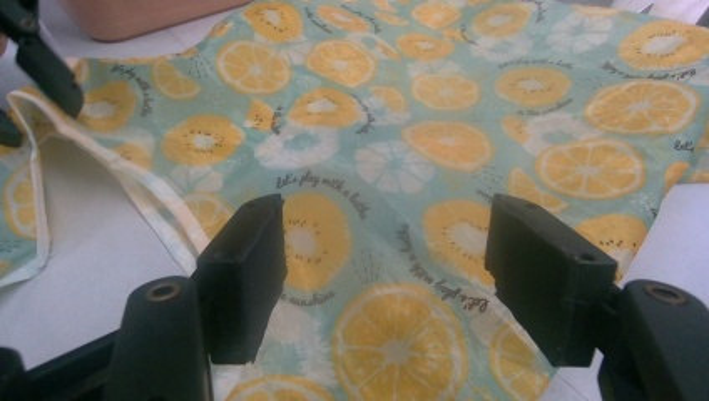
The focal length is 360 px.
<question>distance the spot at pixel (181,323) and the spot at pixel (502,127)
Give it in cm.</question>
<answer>About 21.8 cm.</answer>
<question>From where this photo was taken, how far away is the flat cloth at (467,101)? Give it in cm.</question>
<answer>Roughly 25.5 cm.</answer>
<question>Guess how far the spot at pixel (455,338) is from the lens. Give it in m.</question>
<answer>Maybe 0.147 m.</answer>
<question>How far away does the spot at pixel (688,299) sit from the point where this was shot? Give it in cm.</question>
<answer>Depth: 6.2 cm.</answer>
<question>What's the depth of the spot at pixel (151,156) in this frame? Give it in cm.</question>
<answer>Around 20.7 cm.</answer>
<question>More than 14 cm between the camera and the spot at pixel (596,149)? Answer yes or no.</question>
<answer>Yes.</answer>
